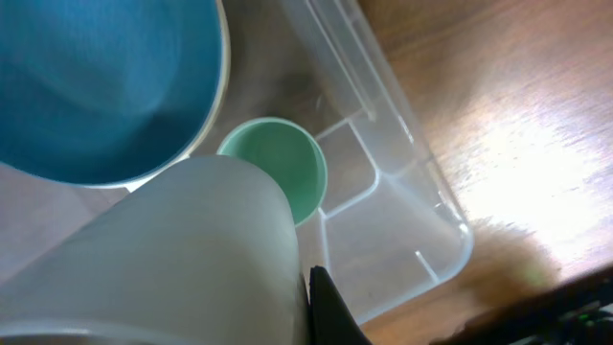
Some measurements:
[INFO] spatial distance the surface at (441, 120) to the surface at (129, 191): 304 millimeters
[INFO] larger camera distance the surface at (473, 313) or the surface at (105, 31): the surface at (473, 313)
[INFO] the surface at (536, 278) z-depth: 342 millimeters
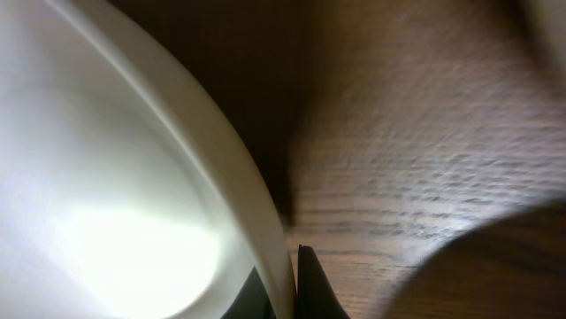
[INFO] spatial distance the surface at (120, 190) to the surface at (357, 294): 100 millimeters
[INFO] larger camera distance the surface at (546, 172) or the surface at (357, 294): the surface at (357, 294)
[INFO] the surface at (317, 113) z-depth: 89 millimeters
